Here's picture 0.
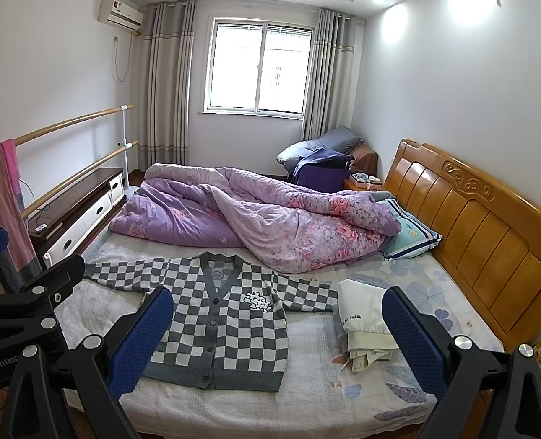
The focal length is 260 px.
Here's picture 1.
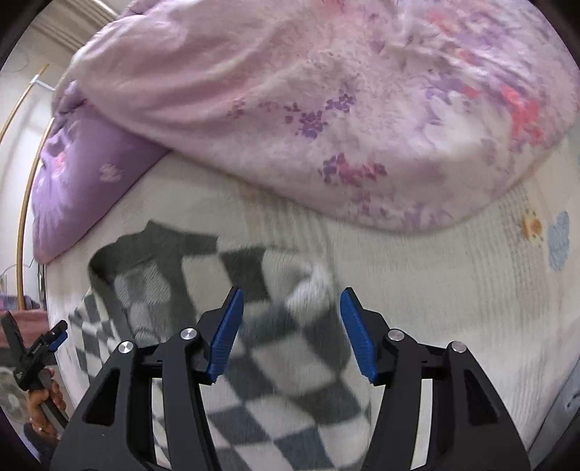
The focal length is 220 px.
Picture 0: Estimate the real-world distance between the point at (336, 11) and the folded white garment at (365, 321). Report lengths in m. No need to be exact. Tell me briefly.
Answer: ~3.6 m
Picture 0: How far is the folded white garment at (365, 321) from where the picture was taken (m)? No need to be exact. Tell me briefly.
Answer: Looks like 0.8 m.
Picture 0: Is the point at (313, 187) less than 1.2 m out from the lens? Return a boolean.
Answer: False
